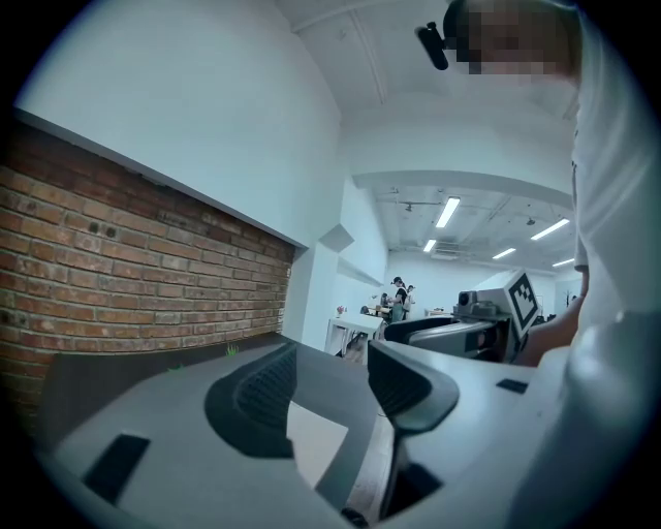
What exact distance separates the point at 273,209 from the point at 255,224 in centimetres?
12.9

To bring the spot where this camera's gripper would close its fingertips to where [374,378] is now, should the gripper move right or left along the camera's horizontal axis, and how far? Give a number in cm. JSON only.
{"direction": "right", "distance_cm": 1.9}

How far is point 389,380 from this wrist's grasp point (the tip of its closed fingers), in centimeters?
4.9

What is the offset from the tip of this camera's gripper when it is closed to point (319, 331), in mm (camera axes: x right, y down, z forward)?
(-102, 510, 1170)

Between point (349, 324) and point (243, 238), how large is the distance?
1491 millimetres

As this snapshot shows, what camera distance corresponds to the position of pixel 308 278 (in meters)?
1.118

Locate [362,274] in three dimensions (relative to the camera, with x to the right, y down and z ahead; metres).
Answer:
(0.573, 0.155, 2.797)

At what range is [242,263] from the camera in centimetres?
80.3

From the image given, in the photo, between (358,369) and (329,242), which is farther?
(329,242)

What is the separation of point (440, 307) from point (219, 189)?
594.5 cm

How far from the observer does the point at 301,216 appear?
1.019 m

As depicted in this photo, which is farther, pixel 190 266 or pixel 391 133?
pixel 391 133

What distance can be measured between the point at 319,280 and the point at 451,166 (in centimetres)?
137.5

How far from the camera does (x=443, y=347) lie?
115 mm

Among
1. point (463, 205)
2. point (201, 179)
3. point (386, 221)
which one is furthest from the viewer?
point (386, 221)

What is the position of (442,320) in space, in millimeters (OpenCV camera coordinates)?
(155, 76, 182)

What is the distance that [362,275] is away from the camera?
2880 millimetres

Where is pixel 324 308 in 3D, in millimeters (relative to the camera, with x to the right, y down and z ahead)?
(-50, 374, 1337)

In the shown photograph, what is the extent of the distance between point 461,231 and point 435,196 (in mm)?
1999

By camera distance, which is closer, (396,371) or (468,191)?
(396,371)

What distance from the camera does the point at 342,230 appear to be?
1.192m

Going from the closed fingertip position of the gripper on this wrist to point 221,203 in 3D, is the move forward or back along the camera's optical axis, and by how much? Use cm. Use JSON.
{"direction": "forward", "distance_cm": 42.8}

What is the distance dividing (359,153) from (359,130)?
1.169ft

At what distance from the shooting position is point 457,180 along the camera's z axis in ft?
3.158

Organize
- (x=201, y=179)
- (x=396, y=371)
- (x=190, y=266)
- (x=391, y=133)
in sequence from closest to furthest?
(x=396, y=371) < (x=201, y=179) < (x=190, y=266) < (x=391, y=133)

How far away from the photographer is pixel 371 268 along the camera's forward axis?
304.4 cm

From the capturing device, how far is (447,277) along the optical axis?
455.3 cm
